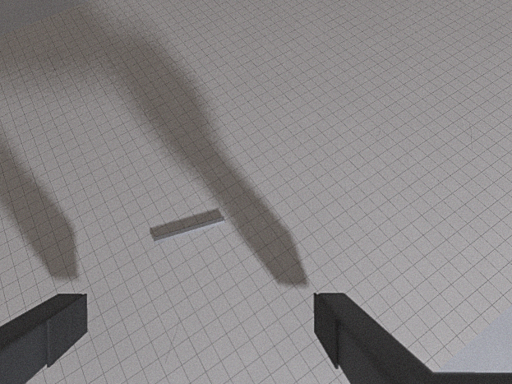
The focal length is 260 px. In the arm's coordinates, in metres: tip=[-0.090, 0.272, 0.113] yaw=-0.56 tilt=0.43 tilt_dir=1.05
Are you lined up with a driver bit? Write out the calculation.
Driver bit: pixel (189, 229)
Where the gripper would land: (204, 312)
Error right in the picture ≈ -0.009 m
Error up in the picture ≈ 0.043 m
Picture right, in the arm's axes = (cos(yaw), sin(yaw)) = (cos(-0.56), sin(-0.56)) = (0.847, -0.531)
Picture up, in the arm's axes = (-sin(yaw), cos(yaw)) = (0.531, 0.847)
Move = error right × picture right + error up × picture up = -0.009 × (0.847, -0.531) + 0.043 × (0.531, 0.847) = (0.015, 0.041) m
New position = tip + move = (-0.090, 0.272) + (0.015, 0.041) = (-0.075, 0.313) m
Distance to move = √(0.015² + 0.041²) = 0.044 m
Lined up (within 0.02 m)? 0.044 ≥ 0.02, so no
